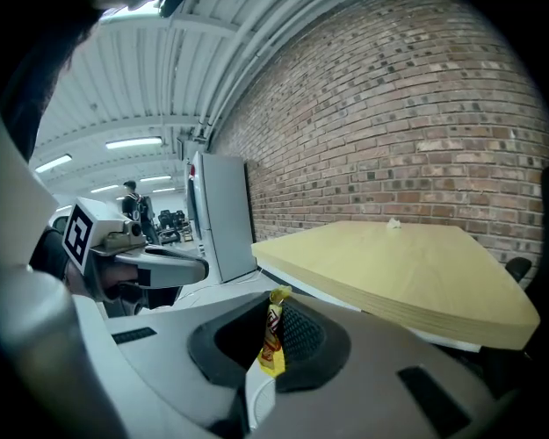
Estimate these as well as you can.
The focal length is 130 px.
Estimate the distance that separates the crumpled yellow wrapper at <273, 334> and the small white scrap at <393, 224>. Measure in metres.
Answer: ~0.588 m
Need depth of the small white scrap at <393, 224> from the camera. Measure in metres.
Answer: ~0.421 m
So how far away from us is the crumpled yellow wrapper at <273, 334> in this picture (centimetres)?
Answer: ~8.1 cm
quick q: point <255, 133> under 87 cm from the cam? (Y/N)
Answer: N
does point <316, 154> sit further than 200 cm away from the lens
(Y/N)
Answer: N
